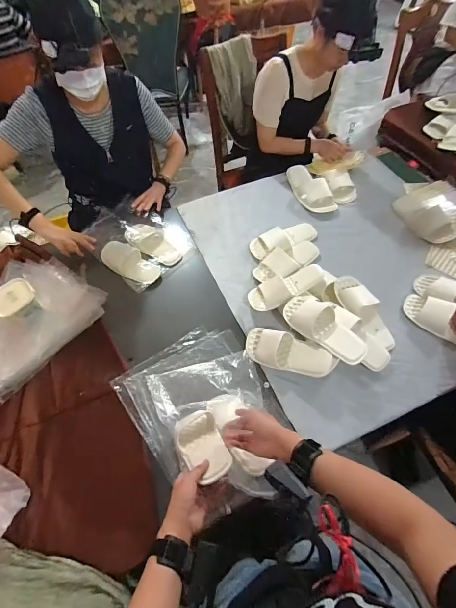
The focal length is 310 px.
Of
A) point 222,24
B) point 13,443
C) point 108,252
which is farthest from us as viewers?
point 222,24

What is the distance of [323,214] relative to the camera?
1.09m

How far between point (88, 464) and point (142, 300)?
44.3cm

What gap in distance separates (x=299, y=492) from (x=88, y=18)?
108.2cm

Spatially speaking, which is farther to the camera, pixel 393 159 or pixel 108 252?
pixel 393 159

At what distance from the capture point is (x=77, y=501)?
692mm

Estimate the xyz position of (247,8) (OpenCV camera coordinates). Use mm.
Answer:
(121, -1877, 2006)

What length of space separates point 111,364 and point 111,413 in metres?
0.12

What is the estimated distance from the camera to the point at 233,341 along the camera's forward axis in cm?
85.9

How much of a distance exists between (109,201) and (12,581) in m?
1.09

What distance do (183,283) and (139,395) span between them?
363 mm

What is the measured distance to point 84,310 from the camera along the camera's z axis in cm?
86.5

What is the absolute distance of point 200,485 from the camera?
539 millimetres

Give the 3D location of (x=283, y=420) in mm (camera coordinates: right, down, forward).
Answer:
(132, 282, 749)

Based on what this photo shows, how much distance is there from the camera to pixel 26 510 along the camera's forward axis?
641 millimetres

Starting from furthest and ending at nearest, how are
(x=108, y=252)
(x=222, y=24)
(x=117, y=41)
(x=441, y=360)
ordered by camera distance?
(x=222, y=24)
(x=117, y=41)
(x=108, y=252)
(x=441, y=360)

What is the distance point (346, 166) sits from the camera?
112.2cm

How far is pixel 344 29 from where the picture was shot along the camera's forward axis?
2.990ft

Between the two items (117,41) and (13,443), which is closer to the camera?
(13,443)

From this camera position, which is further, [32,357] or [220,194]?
[220,194]

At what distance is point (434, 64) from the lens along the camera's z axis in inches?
56.83

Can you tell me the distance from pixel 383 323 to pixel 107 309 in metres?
0.77

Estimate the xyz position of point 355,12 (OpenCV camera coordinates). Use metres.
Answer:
(0.352, -0.807, 0.885)
